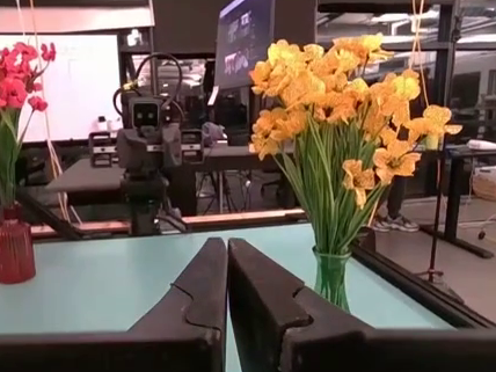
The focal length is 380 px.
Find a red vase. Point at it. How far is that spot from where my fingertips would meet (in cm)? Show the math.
Where the fingertips would meet: pixel (233, 253), depth ≈ 10.9 cm
Red vase: pixel (11, 233), depth ≈ 57.6 cm
Ahead = object depth - fingertip depth = 57.6 - 10.9 = 46.7 cm
Right of the fingertips ≈ -29.6 cm
Down from the fingertips ≈ 5.0 cm
Distance = √(ahead² + right² + down²) = √(46.7² + (-29.6)² + 5.0²) = 55.5 cm
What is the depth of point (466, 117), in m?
4.28
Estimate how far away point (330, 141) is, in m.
0.32
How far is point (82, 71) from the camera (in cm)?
373.7
